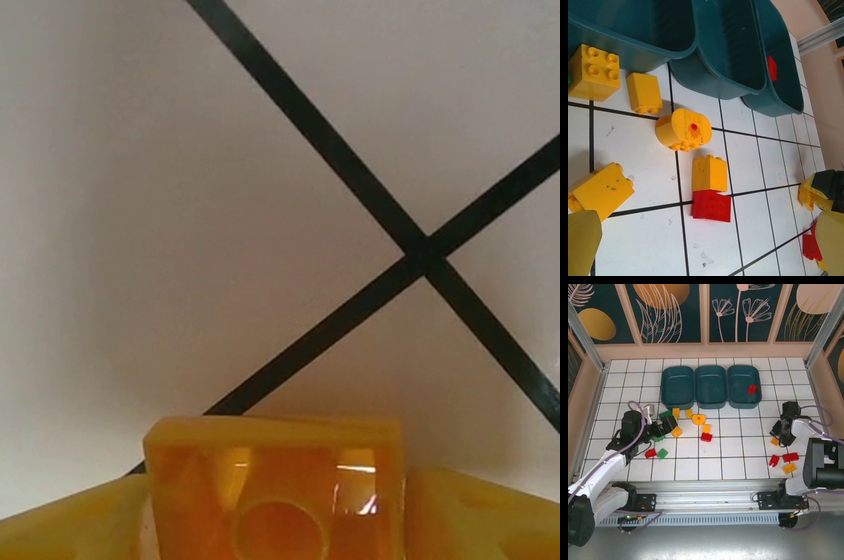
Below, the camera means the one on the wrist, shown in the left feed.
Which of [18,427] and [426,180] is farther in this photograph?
[18,427]

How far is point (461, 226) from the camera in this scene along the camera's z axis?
3.52 inches

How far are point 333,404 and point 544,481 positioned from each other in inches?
1.33

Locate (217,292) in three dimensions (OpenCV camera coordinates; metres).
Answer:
(-0.010, 0.002, 0.097)

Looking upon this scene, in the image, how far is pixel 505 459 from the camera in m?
0.098

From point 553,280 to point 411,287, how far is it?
1.9 cm

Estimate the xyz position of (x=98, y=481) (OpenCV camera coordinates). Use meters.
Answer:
(-0.031, 0.035, 0.110)

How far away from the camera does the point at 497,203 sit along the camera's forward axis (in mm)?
88

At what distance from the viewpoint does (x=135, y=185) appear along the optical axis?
9.5cm

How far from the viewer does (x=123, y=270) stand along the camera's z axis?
99mm

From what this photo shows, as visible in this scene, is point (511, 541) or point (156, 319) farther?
point (156, 319)

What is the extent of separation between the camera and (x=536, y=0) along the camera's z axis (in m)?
0.080

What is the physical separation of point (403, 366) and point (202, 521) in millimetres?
36

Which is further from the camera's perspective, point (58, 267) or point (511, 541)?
point (58, 267)

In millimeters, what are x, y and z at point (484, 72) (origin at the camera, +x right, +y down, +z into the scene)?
(27, -27, 84)

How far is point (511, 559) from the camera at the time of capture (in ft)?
0.229

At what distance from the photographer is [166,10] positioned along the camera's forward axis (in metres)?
0.087

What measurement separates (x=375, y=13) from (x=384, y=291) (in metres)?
0.038

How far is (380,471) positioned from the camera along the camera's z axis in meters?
0.084

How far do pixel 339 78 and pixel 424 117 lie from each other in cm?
1.3
